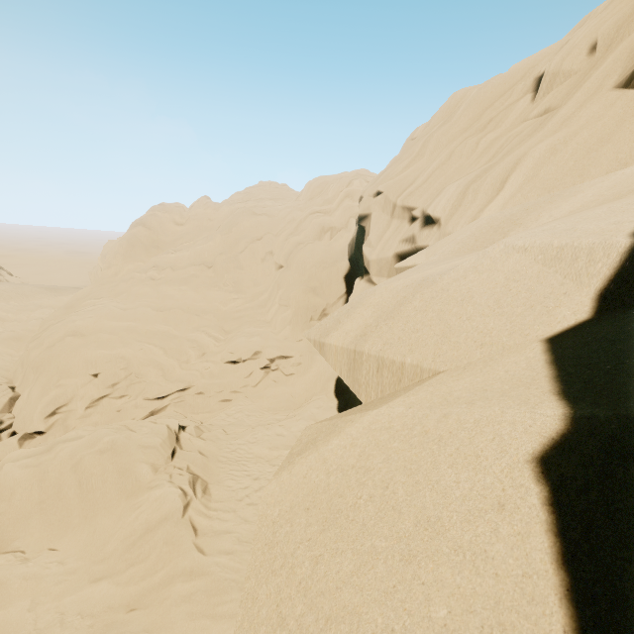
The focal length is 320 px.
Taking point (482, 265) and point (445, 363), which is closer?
point (445, 363)

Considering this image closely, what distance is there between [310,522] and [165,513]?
12.2 metres

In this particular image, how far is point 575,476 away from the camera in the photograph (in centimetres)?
86

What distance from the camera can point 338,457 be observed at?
1.51 metres

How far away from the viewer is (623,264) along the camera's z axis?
1.46 metres

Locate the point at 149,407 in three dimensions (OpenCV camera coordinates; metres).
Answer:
(-10.02, 5.41, 18.92)

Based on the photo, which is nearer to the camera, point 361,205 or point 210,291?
point 361,205

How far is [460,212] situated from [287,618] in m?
7.05

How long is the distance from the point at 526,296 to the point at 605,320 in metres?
0.39

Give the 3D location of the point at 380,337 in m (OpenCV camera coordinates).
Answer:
(0.44, 0.14, 2.20)

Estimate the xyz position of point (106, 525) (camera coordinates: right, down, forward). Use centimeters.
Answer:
(-769, 762, 1159)

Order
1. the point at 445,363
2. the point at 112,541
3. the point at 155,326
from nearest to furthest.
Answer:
the point at 445,363 → the point at 112,541 → the point at 155,326

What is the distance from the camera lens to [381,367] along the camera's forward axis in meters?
2.14

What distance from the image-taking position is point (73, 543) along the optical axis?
38.3 feet

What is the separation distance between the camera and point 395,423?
1415 millimetres

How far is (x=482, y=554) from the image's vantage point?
86 centimetres

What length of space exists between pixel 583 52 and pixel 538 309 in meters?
8.75

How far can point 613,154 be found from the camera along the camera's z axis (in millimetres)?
4738

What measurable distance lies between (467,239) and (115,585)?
574 inches

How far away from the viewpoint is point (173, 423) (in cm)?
1441

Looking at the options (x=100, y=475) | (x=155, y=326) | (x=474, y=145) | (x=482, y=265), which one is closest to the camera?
(x=482, y=265)

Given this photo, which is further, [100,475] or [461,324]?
[100,475]

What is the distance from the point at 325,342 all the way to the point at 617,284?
1752 mm
